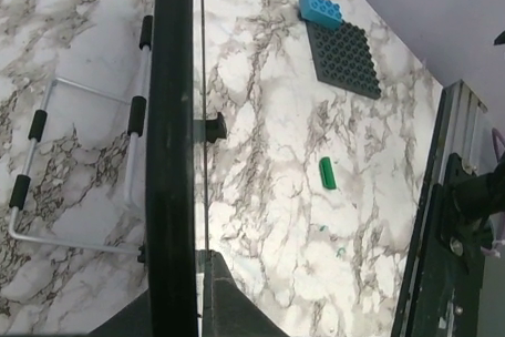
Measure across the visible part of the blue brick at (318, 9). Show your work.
True size ≈ 7.0 cm
Endpoints: (299, 2), (342, 20)
Size in pixels = sqrt((342 - 299)^2 + (20 - 2)^2) = 47 px
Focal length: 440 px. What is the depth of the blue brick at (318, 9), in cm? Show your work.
Depth = focal length * true size / size in pixels = 440 * 7.0 / 47 = 65.5 cm
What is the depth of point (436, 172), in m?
0.699
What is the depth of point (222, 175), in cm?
45.5
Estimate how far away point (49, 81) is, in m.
0.381
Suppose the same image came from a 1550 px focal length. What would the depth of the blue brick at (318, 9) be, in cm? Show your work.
Depth = focal length * true size / size in pixels = 1550 * 7.0 / 47 = 230.9 cm
